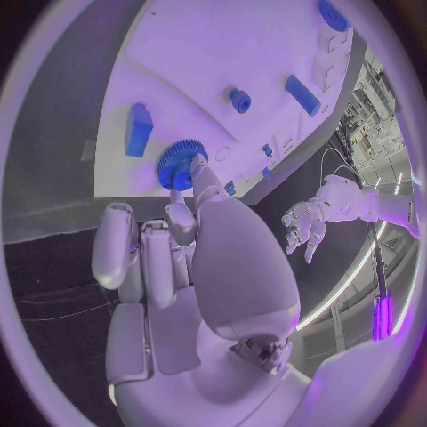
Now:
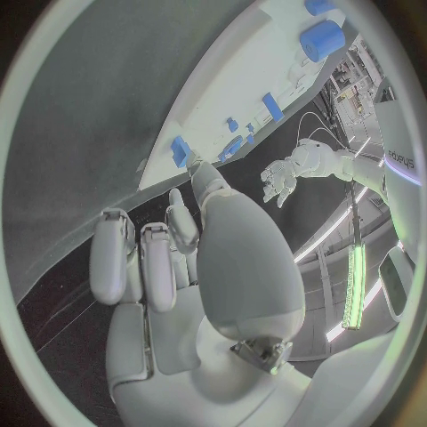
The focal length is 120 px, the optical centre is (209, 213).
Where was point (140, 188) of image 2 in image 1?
[97, 194]
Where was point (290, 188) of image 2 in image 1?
[319, 235]
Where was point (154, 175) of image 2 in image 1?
[114, 180]
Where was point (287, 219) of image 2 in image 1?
[303, 275]
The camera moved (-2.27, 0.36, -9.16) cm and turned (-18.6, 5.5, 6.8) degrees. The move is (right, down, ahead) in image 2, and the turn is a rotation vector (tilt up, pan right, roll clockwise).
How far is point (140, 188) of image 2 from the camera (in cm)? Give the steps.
Same point in image 1: (97, 194)
Lens distortion: too large to triangulate
Depth ≈ 16.2 cm
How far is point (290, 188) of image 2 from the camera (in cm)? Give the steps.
Same point in image 1: (319, 235)
Lens distortion: too large to triangulate
Depth ≈ 31.5 cm
